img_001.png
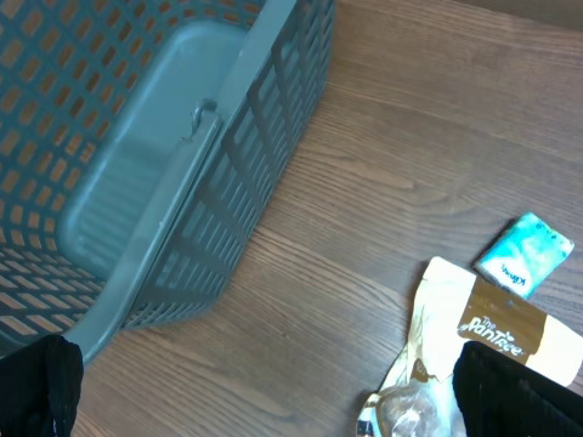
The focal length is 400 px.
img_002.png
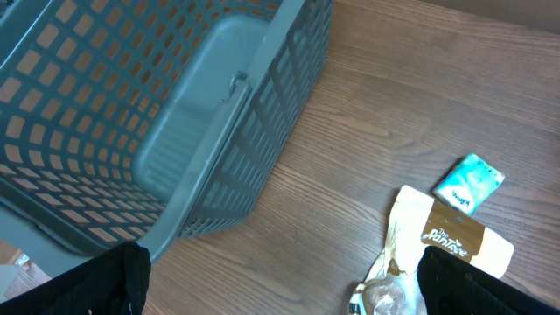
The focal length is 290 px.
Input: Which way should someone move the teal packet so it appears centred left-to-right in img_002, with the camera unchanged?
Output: left
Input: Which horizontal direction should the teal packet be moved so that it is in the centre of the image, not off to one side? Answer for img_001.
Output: left
